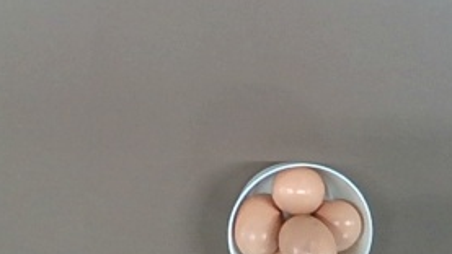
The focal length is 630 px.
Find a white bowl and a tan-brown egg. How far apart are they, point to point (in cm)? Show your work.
White bowl: pixel (340, 188), depth ≈ 53.1 cm
Tan-brown egg: pixel (260, 220), depth ≈ 51.3 cm
Gap across the image ≈ 7.3 cm
Depth gap = 53.1 − 51.3 = 1.8 cm
Distance = √(gap across the image² + depth gap²) = √(7.3² + 1.8²) = 7.5 cm
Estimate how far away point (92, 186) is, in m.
0.552
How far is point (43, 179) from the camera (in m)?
0.551
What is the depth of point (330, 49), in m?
0.544
